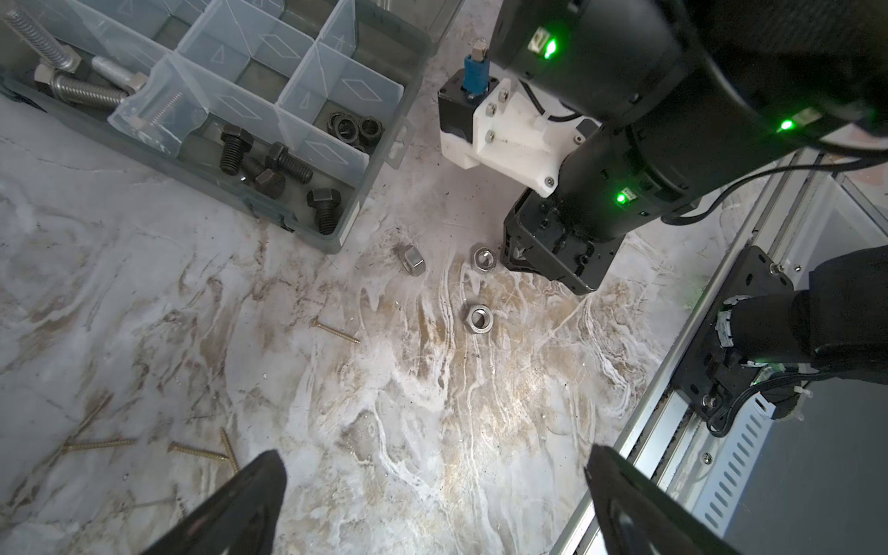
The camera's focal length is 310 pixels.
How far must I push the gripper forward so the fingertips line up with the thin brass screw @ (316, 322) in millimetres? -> around 156 mm
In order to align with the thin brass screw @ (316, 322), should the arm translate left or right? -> left
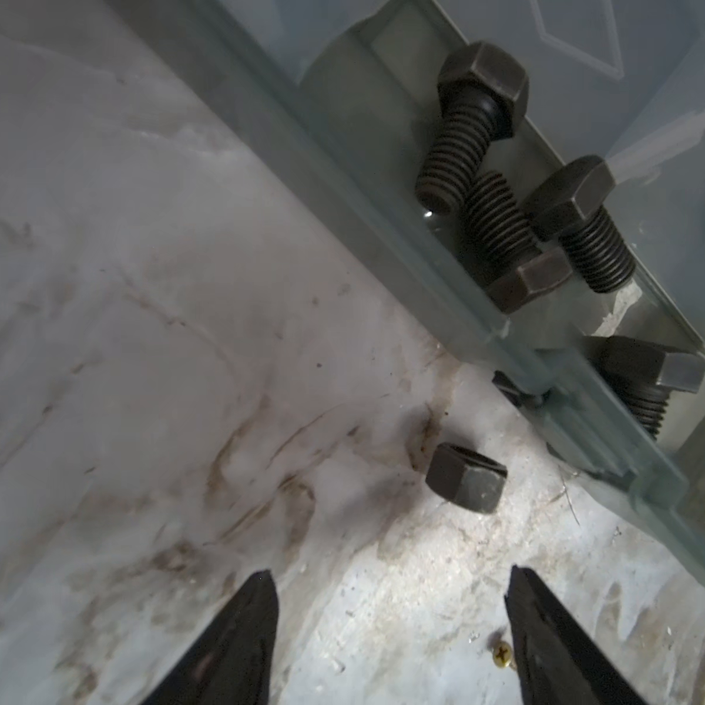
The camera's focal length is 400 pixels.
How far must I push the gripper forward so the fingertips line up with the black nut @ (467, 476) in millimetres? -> around 20 mm
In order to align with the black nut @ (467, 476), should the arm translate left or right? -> right
